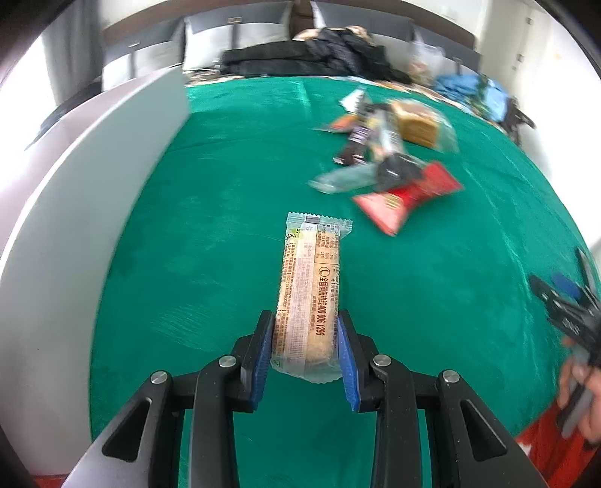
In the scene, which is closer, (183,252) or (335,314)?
(335,314)

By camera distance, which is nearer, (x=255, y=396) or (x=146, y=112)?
(x=255, y=396)

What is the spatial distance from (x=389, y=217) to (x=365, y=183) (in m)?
0.053

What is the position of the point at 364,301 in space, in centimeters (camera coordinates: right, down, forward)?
(4.3, 3.1, 15.6)

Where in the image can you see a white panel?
(75, 207)

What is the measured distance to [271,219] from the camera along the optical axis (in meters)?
0.190

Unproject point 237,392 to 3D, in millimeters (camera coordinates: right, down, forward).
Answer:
(-22, 45, 65)

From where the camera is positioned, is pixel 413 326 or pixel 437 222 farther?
pixel 437 222

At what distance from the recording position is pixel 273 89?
14.99 inches

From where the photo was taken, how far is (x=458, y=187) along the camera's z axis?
0.685 feet

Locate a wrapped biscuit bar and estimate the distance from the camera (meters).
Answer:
(310,278), 0.123 meters

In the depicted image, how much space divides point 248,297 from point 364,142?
217 millimetres

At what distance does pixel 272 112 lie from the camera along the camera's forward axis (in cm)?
31.0

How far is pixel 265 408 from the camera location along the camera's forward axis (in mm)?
116

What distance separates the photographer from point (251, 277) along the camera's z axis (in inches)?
6.36

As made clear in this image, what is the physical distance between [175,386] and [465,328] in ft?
0.634

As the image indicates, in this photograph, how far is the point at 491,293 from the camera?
0.162m

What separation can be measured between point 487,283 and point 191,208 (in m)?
0.289

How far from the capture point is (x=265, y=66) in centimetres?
66.8
